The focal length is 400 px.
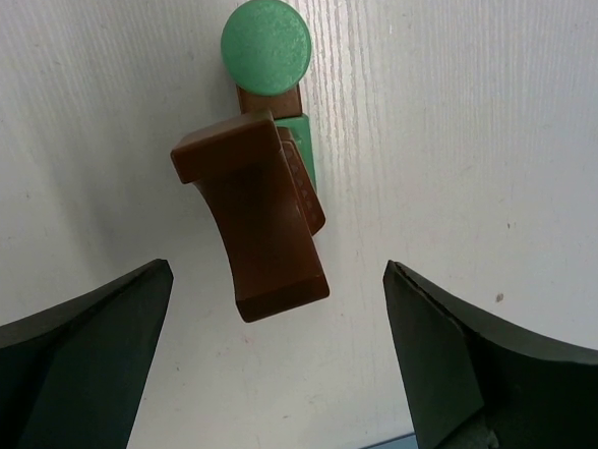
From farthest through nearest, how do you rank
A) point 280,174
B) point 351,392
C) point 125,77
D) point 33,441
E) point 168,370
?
point 351,392
point 168,370
point 125,77
point 280,174
point 33,441

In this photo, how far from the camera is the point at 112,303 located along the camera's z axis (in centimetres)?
10.1

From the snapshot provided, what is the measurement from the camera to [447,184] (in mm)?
247

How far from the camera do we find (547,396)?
0.056 meters

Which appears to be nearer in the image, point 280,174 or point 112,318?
point 112,318

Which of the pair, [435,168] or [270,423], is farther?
[270,423]

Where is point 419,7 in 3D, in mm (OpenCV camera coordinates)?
(63, -114, 208)

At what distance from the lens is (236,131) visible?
108 mm

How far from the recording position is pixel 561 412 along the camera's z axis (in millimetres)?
56

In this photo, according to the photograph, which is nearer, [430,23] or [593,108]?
[430,23]

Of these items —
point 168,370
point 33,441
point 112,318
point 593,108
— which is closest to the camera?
point 33,441

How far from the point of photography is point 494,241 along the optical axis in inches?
10.45

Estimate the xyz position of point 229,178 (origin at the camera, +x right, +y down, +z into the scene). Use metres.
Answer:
(-0.021, -0.014, 0.120)

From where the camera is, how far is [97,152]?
217 millimetres

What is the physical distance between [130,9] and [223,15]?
1.79 inches

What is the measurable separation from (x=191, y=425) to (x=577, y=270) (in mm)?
302

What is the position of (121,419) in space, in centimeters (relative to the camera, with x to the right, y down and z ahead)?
(-4.9, 5.4, 10.8)

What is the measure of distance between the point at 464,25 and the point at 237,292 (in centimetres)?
19.0

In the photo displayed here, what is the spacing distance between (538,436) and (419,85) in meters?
0.198

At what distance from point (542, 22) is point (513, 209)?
10.8 cm

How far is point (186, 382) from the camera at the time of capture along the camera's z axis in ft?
0.922

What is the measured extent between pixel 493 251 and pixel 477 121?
0.090 meters

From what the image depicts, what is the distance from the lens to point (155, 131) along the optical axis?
0.217 metres
